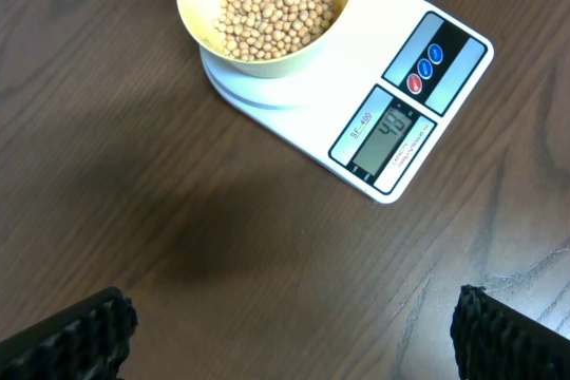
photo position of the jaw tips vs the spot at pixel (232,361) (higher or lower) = Higher.
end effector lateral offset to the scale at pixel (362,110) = 5.1 cm to the right.
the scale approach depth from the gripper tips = 18.8 cm.
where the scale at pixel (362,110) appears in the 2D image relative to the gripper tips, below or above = Above.
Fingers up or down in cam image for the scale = Up.
